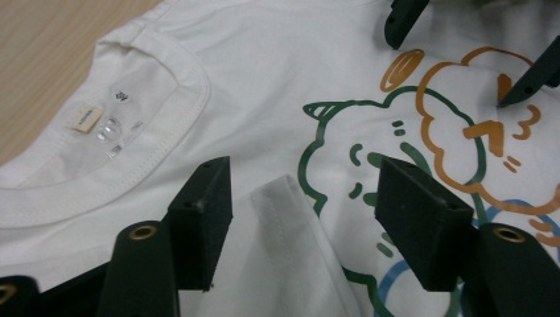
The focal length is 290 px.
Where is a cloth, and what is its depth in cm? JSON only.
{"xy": [268, 82], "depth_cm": 16.6}
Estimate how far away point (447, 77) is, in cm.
16.2
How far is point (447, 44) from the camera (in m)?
0.175
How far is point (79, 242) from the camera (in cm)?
12.5
